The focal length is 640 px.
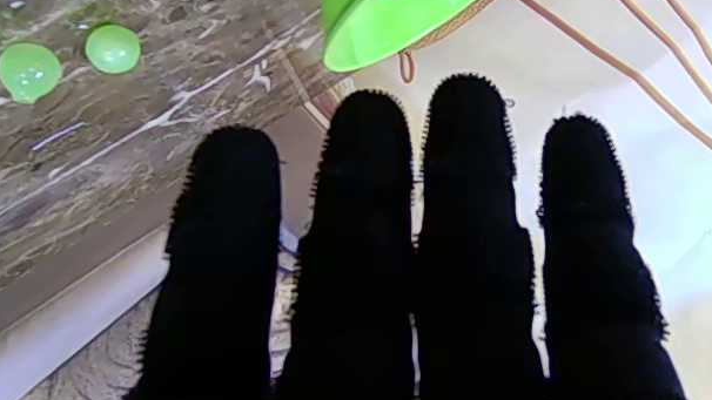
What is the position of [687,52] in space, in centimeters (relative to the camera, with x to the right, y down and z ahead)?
(42.4, -18.9, 75.8)

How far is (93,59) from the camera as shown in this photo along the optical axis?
0.274m

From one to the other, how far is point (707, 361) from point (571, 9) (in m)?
0.437

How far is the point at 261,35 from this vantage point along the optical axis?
1.285 ft

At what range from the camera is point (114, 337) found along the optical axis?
0.539 meters

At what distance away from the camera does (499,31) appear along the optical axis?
73.1cm

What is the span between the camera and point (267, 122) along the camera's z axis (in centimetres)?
62.6

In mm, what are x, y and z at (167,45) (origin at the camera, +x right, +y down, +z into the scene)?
(-90, -77, 326)

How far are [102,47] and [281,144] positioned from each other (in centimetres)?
35.3

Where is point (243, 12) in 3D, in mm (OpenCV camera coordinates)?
(-57, -99, 342)

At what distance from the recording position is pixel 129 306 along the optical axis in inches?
21.65

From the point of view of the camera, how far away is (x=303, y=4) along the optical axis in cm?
38.4

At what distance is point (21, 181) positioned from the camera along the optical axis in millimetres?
381

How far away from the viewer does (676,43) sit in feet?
2.490

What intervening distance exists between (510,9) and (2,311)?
0.584 m

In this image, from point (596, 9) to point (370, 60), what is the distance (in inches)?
19.74
